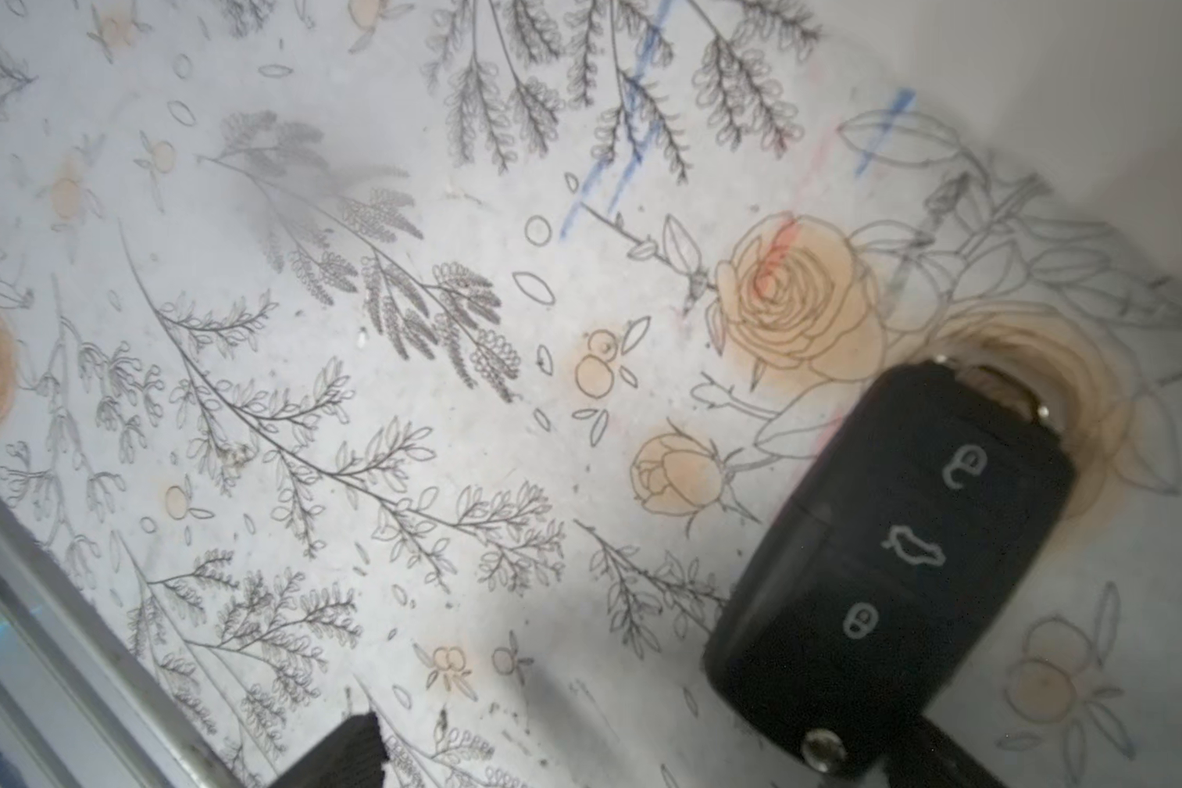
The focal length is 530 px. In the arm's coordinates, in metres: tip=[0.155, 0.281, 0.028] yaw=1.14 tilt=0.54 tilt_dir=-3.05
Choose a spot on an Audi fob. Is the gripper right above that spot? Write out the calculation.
Audi fob: at (915, 521)
Going straight down, the gripper lands at: (659, 703)
Offset right in the image ~ 0.045 m
Offset up in the image ~ 0.041 m
Image right, in the arm's axes = (cos(yaw), sin(yaw)) = (cos(1.14), sin(1.14)) = (0.418, 0.909)
Image up, in the arm's axes = (-sin(yaw), cos(yaw)) = (-0.909, 0.418)
Move = offset right * image right + offset up * image up = 0.045 * (0.418, 0.909) + 0.041 * (-0.909, 0.418) = (-0.018, 0.058) m
Target = tip + move = (0.155, 0.281) + (-0.018, 0.058) = (0.137, 0.339) m
Length of the move = sqrt((-0.018)**2 + 0.058**2) = 0.061 m
Lined up (within 0.02 m)? 0.061 >= 0.02, so no
